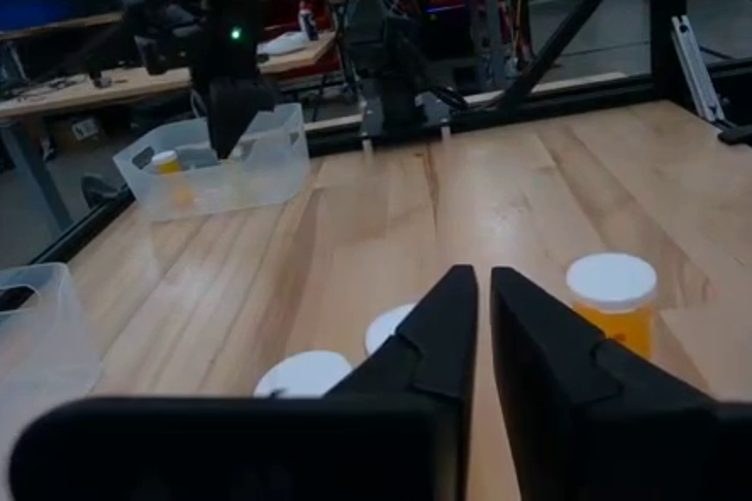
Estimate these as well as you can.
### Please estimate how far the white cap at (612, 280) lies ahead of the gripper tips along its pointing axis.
The along-axis distance from the fingertips to the white cap at (612, 280) works out to 0.160 m.

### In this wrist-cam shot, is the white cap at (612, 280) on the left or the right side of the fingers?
To bring the tool in line with the white cap at (612, 280), nudge it right.

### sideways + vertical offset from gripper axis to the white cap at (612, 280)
The alignment correction needed for the white cap at (612, 280) in the gripper frame is 0.079 m right and 0.081 m down.

